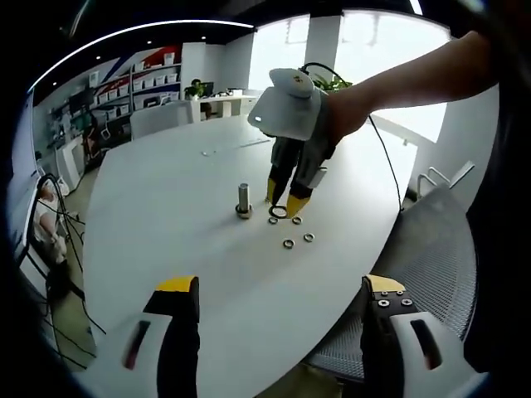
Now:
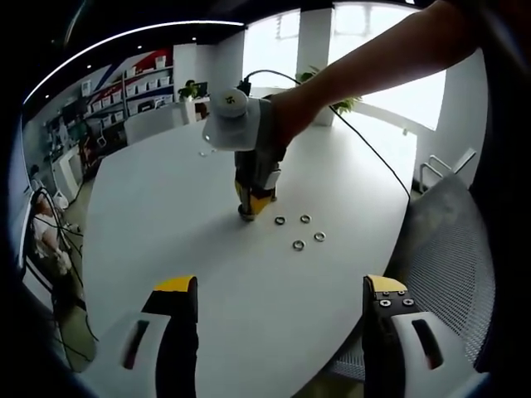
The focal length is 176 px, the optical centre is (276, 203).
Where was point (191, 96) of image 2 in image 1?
[197, 95]
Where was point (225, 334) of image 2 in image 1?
[215, 318]
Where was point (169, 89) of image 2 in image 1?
[176, 87]
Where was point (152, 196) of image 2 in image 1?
[155, 190]
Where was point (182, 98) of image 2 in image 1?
[188, 96]
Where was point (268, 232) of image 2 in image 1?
[262, 231]
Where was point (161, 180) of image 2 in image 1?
[164, 176]
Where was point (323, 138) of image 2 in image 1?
hidden
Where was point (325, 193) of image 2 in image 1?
[318, 197]
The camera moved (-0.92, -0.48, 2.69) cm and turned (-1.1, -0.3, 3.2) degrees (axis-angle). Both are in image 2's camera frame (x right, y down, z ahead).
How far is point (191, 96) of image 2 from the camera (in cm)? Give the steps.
Same point in image 1: (197, 95)
Lens distortion: too large to triangulate
Depth by eye: about 244.0 cm
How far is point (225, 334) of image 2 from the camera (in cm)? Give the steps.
Same point in image 1: (215, 318)
Lens distortion: too large to triangulate
Depth by eye: about 16.0 cm
